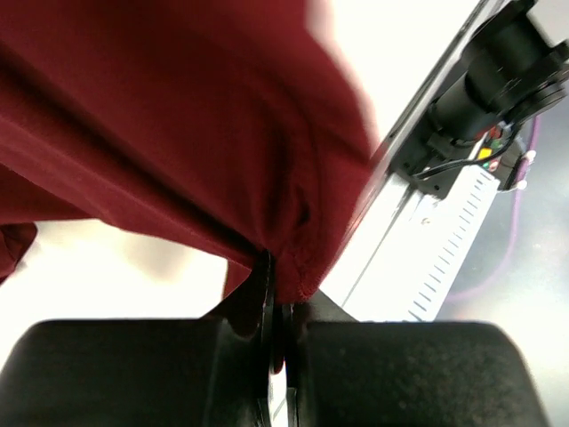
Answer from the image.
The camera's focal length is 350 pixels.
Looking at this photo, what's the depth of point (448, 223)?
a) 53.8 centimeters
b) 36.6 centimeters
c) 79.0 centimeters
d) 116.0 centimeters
b) 36.6 centimeters

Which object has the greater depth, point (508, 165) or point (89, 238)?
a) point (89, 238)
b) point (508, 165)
b) point (508, 165)

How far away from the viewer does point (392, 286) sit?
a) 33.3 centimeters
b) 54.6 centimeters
a) 33.3 centimeters

